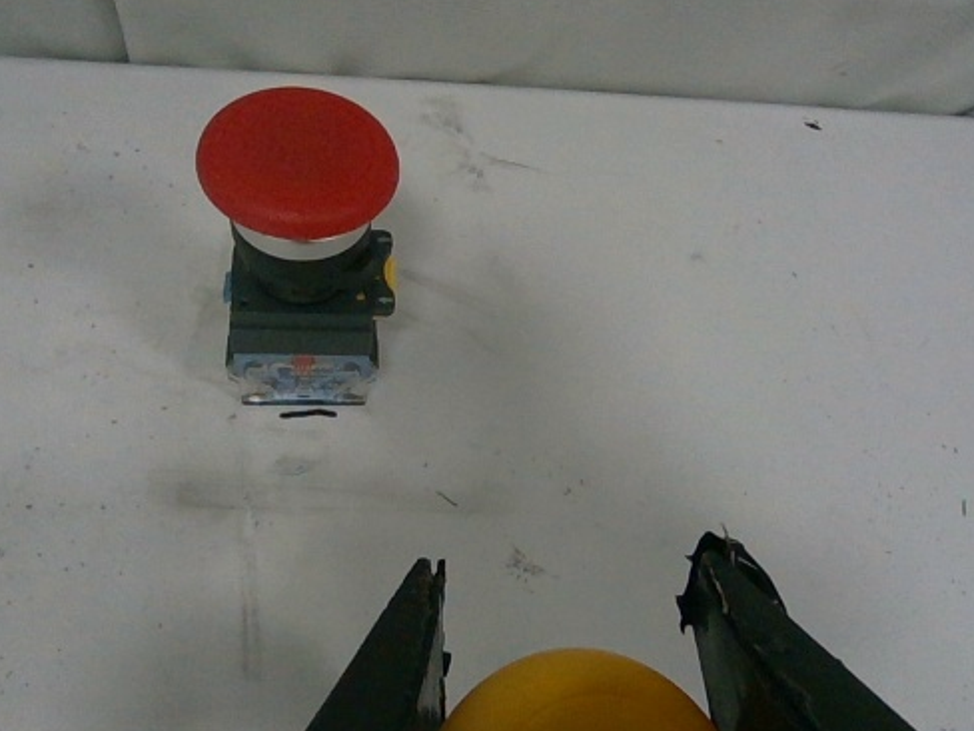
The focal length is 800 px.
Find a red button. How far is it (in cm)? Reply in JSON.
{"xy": [296, 162], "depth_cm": 15.1}
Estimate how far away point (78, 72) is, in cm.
25.2
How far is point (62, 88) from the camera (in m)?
0.247
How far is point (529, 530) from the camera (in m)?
0.201
